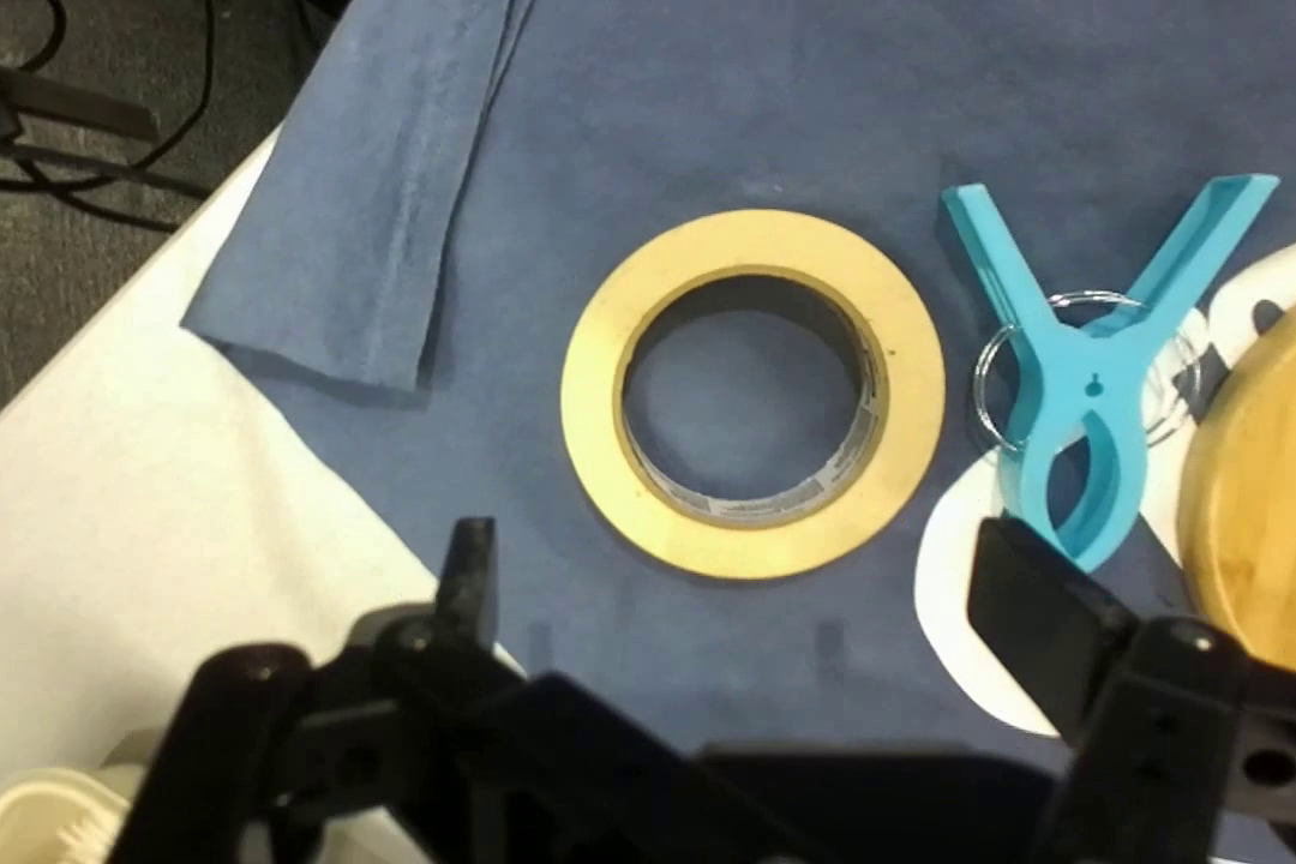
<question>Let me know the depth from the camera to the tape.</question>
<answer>0.294 m.</answer>
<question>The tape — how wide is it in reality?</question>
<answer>0.120 m.</answer>
